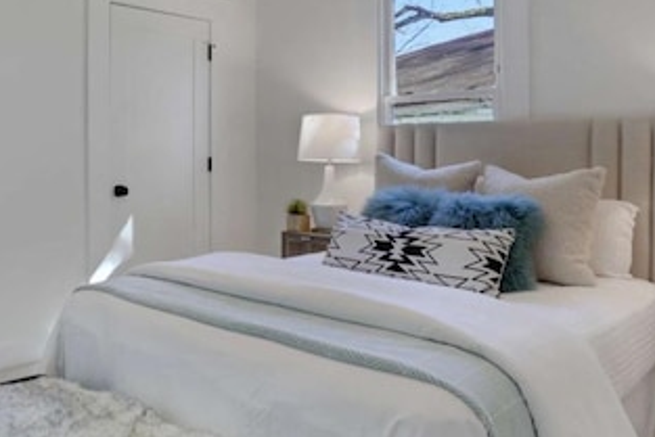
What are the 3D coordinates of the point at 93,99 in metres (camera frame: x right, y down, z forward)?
(-1.40, -0.71, 3.71)

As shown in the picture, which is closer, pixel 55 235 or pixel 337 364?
pixel 337 364

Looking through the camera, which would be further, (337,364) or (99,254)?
(99,254)

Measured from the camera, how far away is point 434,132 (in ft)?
11.9

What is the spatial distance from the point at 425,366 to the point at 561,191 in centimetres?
149

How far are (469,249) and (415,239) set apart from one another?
0.21 metres

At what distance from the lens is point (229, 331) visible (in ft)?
6.15

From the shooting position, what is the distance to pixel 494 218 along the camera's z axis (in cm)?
262

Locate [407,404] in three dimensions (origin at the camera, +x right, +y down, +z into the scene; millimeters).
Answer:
(160, 385, 1415)

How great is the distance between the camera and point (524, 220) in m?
2.61

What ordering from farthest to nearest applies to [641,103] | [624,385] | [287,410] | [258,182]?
[258,182] → [641,103] → [624,385] → [287,410]

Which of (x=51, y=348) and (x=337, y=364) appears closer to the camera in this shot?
(x=337, y=364)

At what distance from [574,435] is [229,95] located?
3.46 metres

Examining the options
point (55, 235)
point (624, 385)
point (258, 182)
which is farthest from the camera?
point (258, 182)

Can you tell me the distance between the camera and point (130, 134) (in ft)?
12.9

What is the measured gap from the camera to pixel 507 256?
99.0 inches

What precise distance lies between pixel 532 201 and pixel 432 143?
1047 mm

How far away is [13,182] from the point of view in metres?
3.42

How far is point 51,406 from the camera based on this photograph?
5.77 feet

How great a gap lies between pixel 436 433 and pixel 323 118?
2763 mm

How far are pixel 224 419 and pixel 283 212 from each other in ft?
9.70

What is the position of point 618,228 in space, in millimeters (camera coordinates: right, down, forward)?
(1246, 34, 2963)

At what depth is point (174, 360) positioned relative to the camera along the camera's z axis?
1852 millimetres
